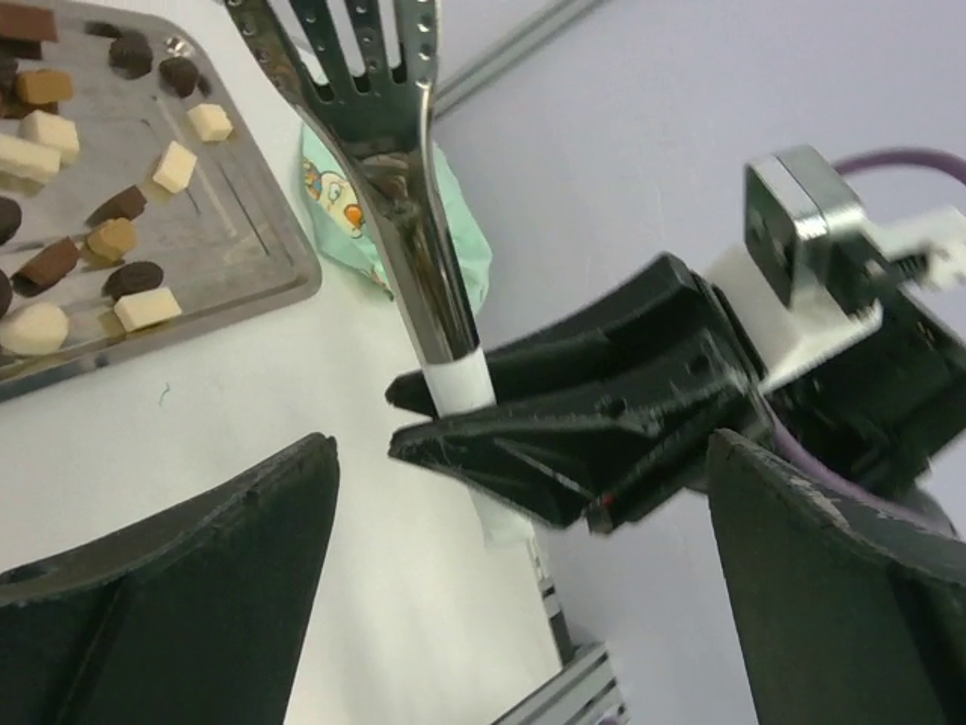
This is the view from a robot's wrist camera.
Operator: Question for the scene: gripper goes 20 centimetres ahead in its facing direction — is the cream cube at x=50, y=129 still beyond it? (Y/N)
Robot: Y
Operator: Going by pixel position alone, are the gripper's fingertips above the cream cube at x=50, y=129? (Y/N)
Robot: N.
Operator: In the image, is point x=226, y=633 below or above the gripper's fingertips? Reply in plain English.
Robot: Point x=226, y=633 appears below the gripper's fingertips in the image.
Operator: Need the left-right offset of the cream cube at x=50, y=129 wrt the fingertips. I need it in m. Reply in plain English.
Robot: For the fingers to line up with the cream cube at x=50, y=129, the hand should shift 0.303 metres to the left.
